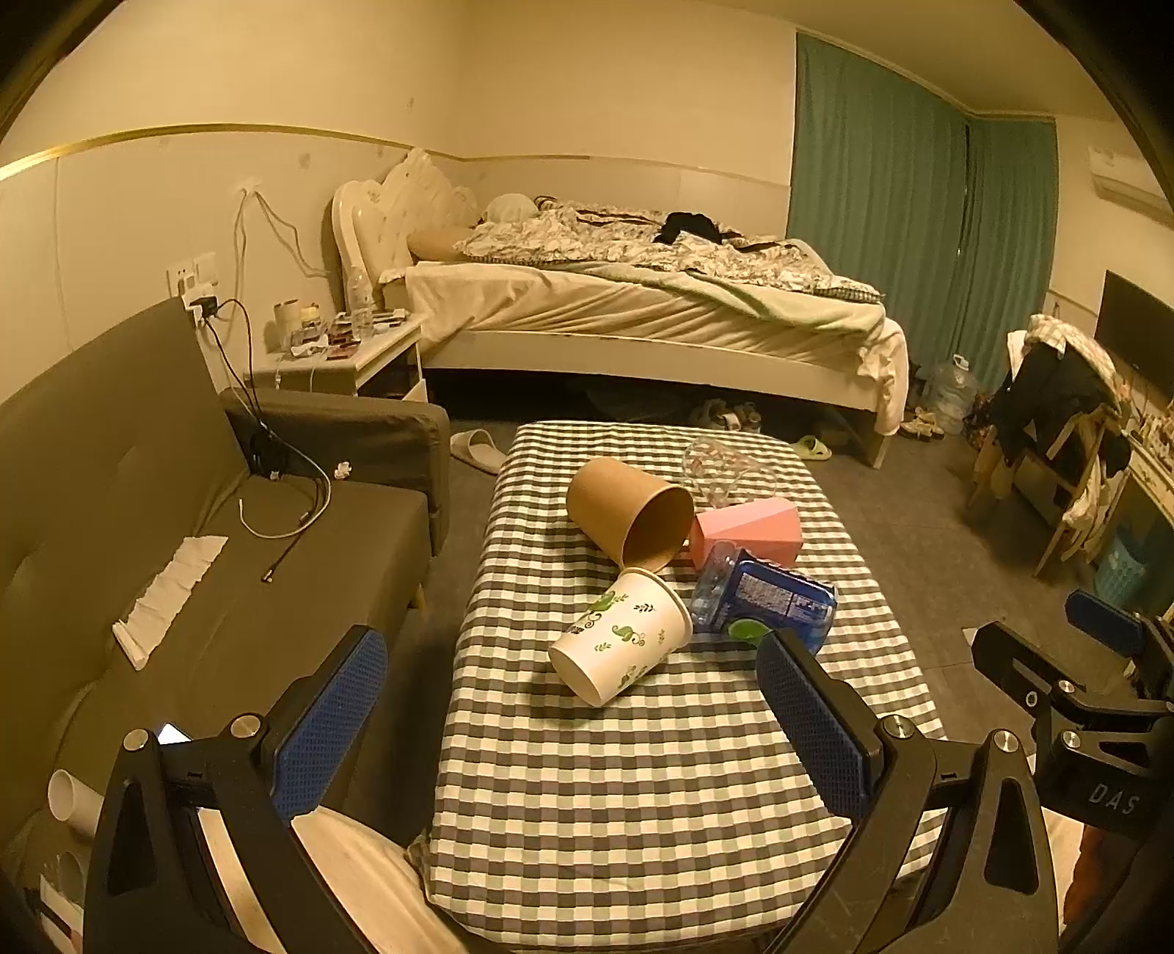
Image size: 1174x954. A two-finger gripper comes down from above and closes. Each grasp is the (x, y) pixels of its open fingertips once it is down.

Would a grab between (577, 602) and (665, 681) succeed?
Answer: Yes

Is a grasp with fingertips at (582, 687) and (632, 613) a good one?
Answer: No

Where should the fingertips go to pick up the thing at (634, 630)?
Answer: [[582, 608], [670, 666]]

